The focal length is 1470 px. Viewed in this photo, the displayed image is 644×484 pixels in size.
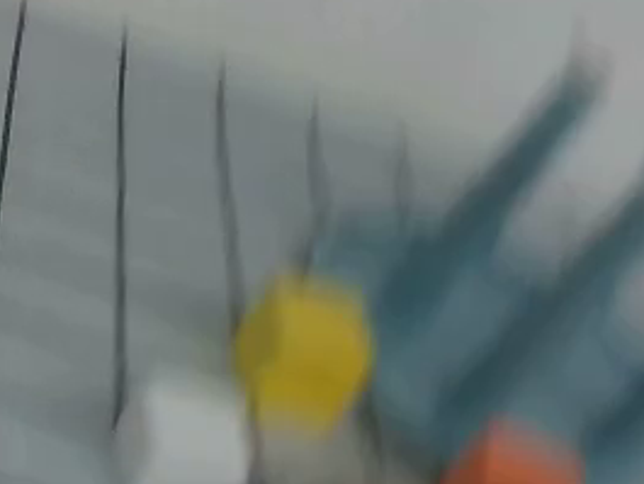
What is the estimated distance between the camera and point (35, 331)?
45.8cm

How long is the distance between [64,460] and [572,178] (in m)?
0.366

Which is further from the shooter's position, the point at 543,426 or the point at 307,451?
the point at 543,426

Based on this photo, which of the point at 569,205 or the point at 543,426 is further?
the point at 569,205

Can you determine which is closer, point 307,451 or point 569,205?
point 307,451

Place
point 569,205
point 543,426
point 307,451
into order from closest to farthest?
point 307,451 → point 543,426 → point 569,205

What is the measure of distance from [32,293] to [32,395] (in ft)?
0.169

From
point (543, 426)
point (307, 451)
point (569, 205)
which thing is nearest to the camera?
point (307, 451)

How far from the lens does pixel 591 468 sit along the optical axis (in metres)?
0.567

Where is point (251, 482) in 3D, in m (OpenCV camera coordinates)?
(-0.021, 0.074, 0.451)

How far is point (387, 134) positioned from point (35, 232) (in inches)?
8.34

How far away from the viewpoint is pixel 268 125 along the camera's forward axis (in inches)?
26.56

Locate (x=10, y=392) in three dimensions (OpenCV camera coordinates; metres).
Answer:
(-0.091, 0.044, 0.428)

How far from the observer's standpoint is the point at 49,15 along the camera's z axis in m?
0.619

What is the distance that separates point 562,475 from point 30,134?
9.06 inches

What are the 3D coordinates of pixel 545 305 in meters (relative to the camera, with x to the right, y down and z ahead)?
(0.075, 0.022, 0.505)

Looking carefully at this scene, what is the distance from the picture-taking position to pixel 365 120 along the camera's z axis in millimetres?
662

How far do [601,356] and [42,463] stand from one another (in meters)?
0.315

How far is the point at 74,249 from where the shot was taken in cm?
50.8

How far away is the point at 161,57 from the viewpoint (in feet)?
2.120

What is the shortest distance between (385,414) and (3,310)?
145mm

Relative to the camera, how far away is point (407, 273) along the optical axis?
0.566m

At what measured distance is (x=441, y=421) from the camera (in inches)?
21.19
